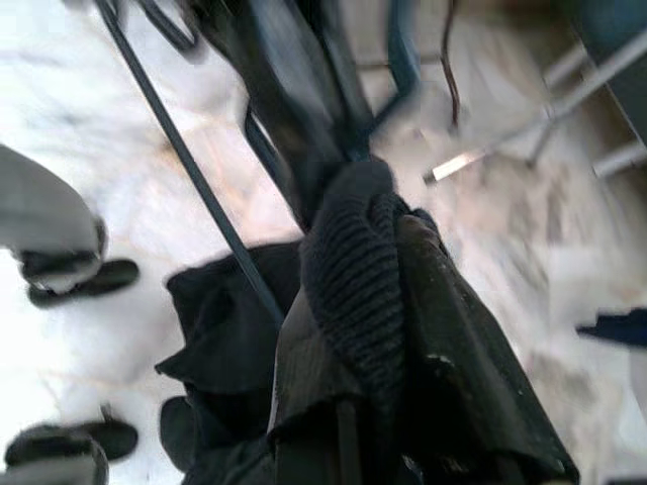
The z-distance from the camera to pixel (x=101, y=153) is 92.1 centimetres.
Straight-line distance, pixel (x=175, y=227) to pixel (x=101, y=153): 23.7 centimetres.
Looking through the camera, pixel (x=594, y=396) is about 110.5 centimetres away.
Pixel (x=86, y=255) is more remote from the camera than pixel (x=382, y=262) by 41.6 centimetres.
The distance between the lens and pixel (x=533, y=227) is 123.7 centimetres.
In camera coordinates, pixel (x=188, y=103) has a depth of 101.5 centimetres.
